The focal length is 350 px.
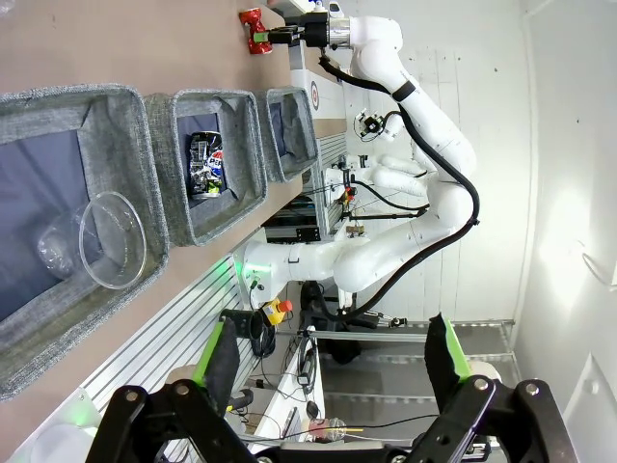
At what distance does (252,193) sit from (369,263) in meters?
0.390

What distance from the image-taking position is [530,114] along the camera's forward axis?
3122 millimetres

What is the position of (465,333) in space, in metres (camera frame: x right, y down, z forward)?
(1.937, 1.196, 3.973)

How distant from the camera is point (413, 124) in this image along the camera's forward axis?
29.67 inches

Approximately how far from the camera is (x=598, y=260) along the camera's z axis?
6.545 ft

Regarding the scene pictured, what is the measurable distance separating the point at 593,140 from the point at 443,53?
1.909 metres

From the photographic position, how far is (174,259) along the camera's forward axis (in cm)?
53.7

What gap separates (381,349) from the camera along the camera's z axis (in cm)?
379.1

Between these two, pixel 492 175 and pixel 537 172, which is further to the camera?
pixel 492 175

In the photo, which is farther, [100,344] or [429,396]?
[429,396]

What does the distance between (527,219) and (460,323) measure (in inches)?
61.77

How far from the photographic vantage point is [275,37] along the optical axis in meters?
0.709

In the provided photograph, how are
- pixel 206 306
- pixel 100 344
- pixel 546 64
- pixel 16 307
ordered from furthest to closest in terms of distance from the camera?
pixel 546 64 → pixel 206 306 → pixel 100 344 → pixel 16 307

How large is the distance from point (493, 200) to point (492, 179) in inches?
9.13

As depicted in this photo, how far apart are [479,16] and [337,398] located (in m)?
4.357

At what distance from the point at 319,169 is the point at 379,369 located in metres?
2.420

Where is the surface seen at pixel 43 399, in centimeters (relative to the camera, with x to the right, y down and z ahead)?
(-29.3, 17.8, 27.3)

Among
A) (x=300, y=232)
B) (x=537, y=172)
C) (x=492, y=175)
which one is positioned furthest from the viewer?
(x=492, y=175)

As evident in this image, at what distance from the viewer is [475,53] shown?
313.1cm

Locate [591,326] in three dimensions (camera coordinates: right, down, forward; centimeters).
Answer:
(217.2, 68.6, 200.9)

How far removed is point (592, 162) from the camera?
2.050 meters

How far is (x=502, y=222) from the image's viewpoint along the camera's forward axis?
3589 millimetres
